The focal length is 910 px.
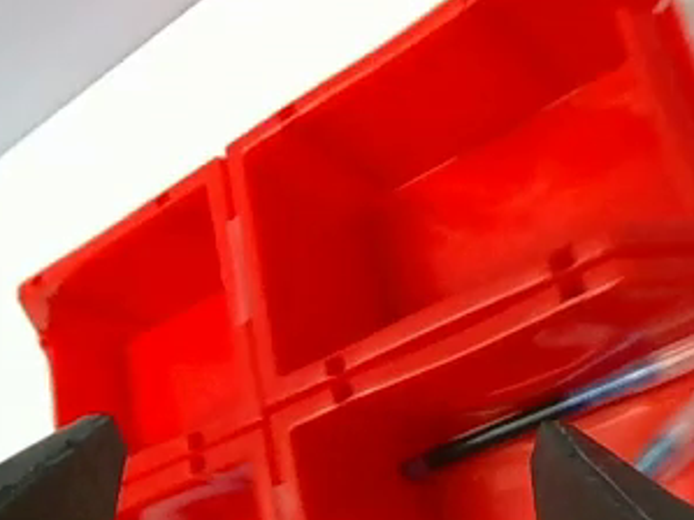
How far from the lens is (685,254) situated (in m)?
0.28

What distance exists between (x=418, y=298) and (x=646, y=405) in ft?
0.37

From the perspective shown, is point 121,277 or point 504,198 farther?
point 121,277

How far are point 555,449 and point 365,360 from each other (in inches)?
6.84

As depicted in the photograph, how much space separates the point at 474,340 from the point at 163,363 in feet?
0.79

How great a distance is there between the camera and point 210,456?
0.34m

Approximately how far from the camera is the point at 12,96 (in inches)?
23.52

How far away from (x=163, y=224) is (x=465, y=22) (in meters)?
0.16

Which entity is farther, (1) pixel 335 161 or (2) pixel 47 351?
(2) pixel 47 351

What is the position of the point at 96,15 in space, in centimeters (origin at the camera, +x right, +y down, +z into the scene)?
(-14.9, -14.5, 55.3)

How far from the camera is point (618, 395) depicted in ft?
1.07

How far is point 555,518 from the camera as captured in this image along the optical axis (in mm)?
135

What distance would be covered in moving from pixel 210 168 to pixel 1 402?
0.891ft

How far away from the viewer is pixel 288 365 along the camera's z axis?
0.34m

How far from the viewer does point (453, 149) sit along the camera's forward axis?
1.326ft

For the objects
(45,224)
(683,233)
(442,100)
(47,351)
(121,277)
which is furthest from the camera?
(45,224)

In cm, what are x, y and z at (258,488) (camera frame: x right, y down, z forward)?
(-3.2, 8.2, 32.3)

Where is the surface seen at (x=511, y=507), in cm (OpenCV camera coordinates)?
(6.3, 9.5, 34.3)

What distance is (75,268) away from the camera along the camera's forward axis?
430mm

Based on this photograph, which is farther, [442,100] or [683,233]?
[442,100]

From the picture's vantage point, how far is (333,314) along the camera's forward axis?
375mm

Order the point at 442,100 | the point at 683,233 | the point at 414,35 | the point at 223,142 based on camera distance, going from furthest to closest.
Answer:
the point at 223,142 → the point at 442,100 → the point at 414,35 → the point at 683,233
